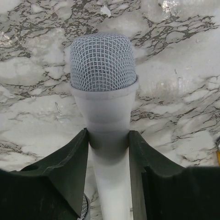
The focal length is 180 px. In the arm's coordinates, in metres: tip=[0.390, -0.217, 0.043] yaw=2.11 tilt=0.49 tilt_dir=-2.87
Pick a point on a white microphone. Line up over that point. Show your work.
White microphone: pixel (103, 64)
Where the gripper would land: (110, 134)
Offset right in the image ≈ -0.005 m
Offset up in the image ≈ 0.060 m
Image right, in the arm's axes = (cos(yaw), sin(yaw)) = (cos(2.11), sin(2.11)) = (-0.513, 0.858)
Image up, in the arm's axes = (-sin(yaw), cos(yaw)) = (-0.858, -0.513)
Move = offset right × image right + offset up × image up = -0.005 × (-0.513, 0.858) + 0.060 × (-0.858, -0.513) = (-0.049, -0.035) m
Target = tip + move = (0.390, -0.217) + (-0.049, -0.035) = (0.341, -0.252) m
Length of the move = √((-0.049)² + (-0.035)²) = 0.060 m
Lined up to begin with (within 0.02 m)? 0.060 ≥ 0.02, so no
